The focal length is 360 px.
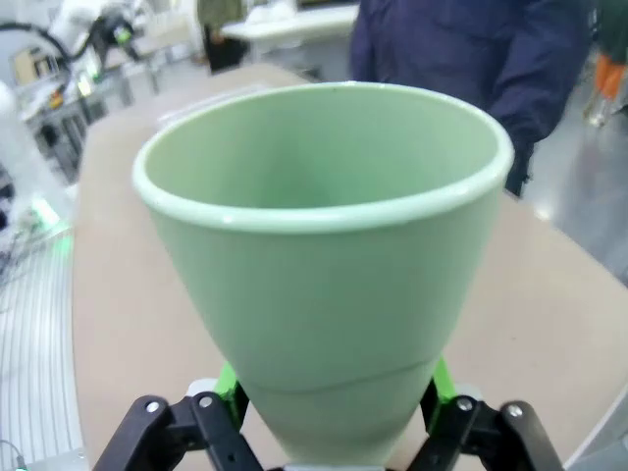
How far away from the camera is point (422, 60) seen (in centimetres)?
51.4

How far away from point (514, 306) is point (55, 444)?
2.137ft

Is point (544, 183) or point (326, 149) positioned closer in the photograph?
point (326, 149)

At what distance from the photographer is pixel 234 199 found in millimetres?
110

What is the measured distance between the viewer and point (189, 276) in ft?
0.212

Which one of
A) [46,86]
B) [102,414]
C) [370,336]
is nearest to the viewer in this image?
[370,336]

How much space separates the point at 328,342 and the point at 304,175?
6.8 cm

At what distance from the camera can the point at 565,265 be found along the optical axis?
1.128ft

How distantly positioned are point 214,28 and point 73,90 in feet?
3.204

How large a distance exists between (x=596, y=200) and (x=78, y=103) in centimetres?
306.3

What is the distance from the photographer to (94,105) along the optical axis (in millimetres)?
1828

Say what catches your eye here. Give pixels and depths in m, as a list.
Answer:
- pale green cup (324, 255): 0.051 m

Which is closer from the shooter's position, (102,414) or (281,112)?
(281,112)

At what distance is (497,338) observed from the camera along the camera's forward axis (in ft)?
0.974

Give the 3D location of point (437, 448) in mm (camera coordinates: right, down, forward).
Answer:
(33, 56, 81)

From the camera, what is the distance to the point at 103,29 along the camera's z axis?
25.00 inches

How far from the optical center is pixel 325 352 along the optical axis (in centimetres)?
6.8

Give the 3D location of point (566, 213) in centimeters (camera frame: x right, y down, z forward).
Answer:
(126.8, -14.9, 146.2)
